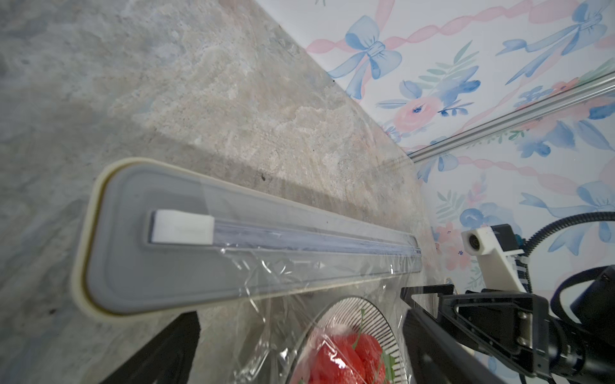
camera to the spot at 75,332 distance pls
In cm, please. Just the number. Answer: 9.5
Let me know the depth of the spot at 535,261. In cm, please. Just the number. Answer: 57.3
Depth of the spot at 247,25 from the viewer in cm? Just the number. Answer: 24.4
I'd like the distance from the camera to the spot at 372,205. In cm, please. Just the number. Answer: 38.3
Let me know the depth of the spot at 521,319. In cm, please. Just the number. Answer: 20.4
